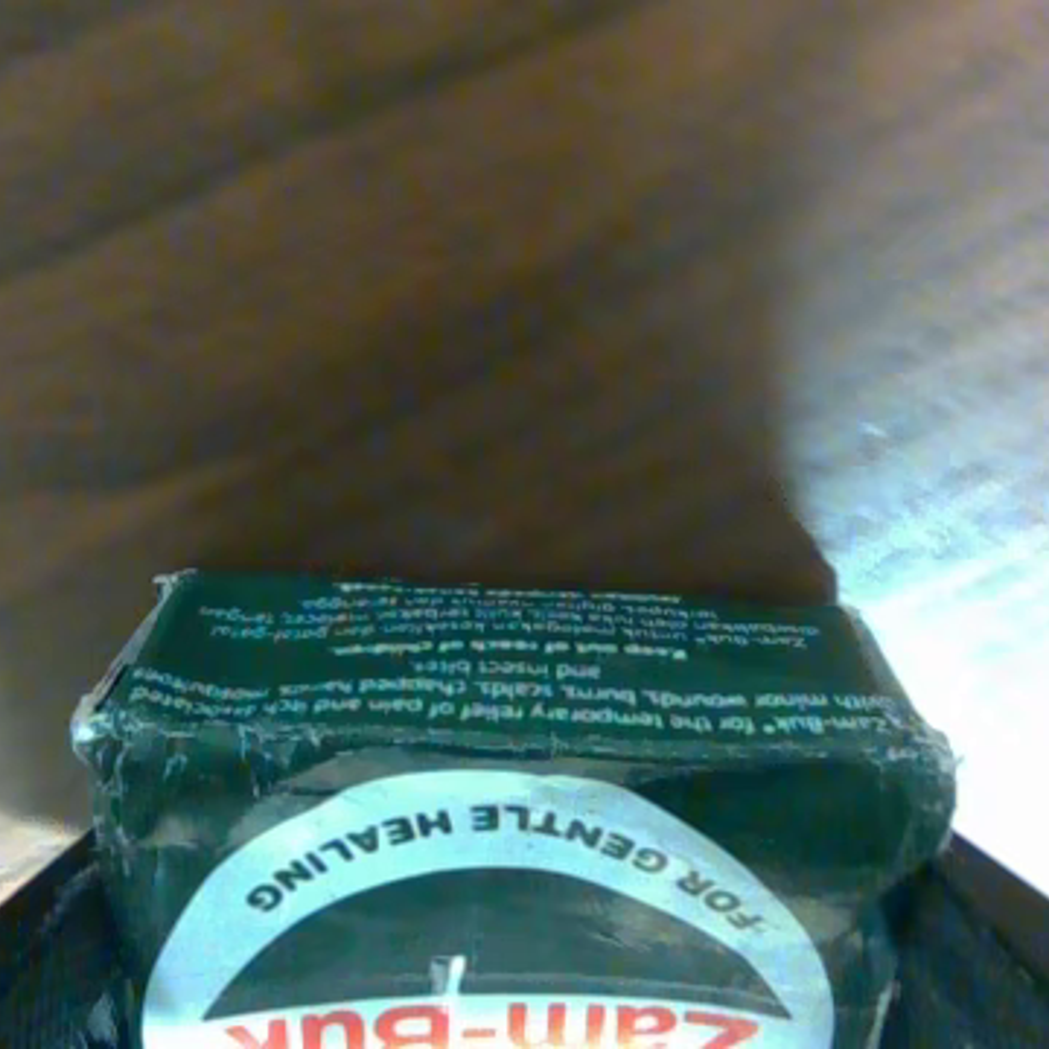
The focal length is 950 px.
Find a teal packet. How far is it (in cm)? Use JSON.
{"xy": [505, 817], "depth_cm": 6.5}
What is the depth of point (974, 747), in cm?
9.4
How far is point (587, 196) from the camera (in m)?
0.08
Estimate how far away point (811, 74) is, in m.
0.07
